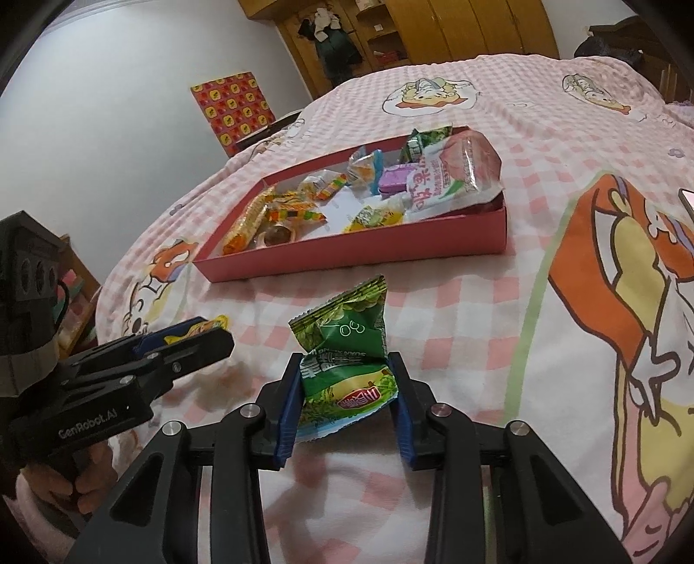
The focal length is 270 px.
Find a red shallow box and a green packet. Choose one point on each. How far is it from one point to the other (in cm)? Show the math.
Red shallow box: pixel (476, 234), depth ≈ 13.8 cm
Green packet: pixel (348, 378), depth ≈ 10.0 cm
Gap across the image ≈ 9.9 cm
Depth gap = 13.8 - 10.0 = 3.8 cm
Total distance = √(gap across the image² + depth gap²) = √(9.9² + 3.8²) = 10.6 cm
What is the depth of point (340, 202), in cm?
25.6
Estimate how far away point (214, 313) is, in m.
0.23
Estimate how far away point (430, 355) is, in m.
0.13
